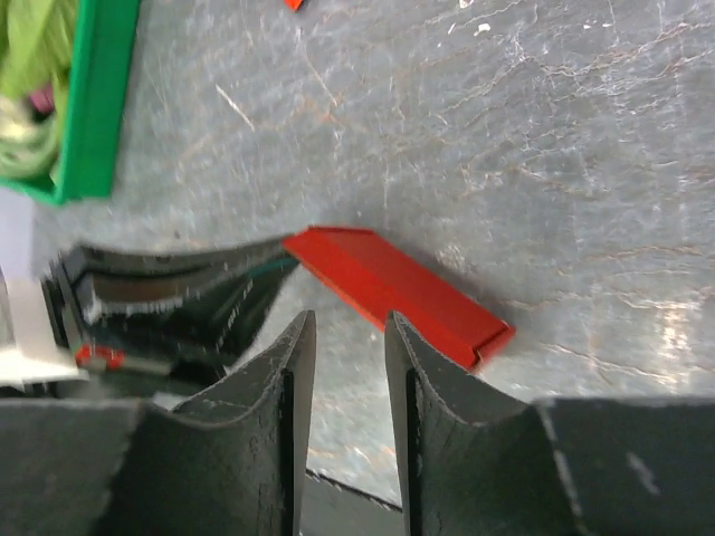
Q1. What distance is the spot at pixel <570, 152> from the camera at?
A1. 27.0 cm

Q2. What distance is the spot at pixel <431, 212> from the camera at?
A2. 31.5 cm

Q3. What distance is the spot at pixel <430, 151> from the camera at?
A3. 31.5 cm

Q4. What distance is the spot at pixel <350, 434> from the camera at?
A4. 34.9 cm

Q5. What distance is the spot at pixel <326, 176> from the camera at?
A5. 35.9 cm

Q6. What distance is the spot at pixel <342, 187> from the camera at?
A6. 35.2 cm

